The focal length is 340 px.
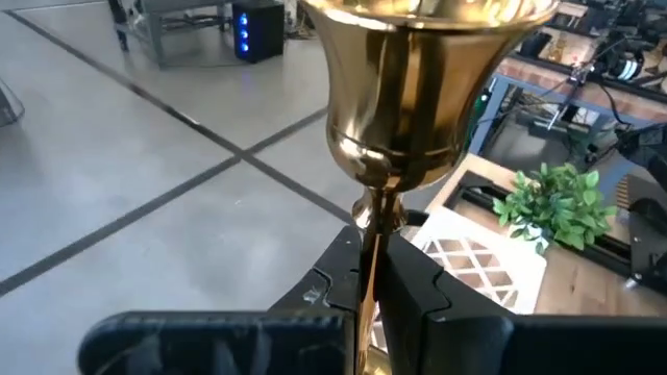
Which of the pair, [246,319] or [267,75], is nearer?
[246,319]

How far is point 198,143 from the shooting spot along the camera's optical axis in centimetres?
221.5

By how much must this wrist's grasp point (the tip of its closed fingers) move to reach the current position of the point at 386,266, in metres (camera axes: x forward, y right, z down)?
(-0.027, 0.002, 0.000)

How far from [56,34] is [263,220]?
3.202 m

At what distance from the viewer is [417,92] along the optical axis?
6.7 cm

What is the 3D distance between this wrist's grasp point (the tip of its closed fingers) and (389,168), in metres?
0.040

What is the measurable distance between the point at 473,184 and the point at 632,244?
0.982ft

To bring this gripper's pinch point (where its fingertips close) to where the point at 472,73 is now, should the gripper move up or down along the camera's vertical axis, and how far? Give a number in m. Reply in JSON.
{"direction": "up", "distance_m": 0.042}

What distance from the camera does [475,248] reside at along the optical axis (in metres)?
0.407

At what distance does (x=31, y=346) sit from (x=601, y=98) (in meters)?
2.345

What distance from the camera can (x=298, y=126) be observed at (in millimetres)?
2503

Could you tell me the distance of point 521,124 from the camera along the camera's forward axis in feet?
8.591

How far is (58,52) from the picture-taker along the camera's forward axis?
9.662 ft

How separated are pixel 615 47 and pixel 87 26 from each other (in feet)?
14.345

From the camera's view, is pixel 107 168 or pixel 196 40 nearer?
pixel 107 168

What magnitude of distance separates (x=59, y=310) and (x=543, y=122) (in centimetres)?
302.7

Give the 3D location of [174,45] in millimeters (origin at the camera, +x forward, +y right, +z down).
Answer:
(3333, -1604, -1441)

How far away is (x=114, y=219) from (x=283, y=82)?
1.865 meters

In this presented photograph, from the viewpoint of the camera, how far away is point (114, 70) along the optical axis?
9.290ft

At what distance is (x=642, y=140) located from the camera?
2.131 ft

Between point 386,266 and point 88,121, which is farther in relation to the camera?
point 88,121

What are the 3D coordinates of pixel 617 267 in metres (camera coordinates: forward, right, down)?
(0.593, 0.501, 0.137)

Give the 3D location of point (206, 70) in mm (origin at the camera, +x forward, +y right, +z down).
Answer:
(3040, -1166, -1084)

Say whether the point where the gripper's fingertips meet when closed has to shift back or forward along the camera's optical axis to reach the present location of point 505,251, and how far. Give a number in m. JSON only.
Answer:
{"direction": "forward", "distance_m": 0.292}

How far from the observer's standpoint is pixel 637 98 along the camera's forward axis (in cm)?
130.9

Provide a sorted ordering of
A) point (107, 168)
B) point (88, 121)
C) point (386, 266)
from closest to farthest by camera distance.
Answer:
point (386, 266)
point (107, 168)
point (88, 121)

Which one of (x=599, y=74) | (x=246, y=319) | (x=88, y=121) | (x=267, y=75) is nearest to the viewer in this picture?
(x=246, y=319)
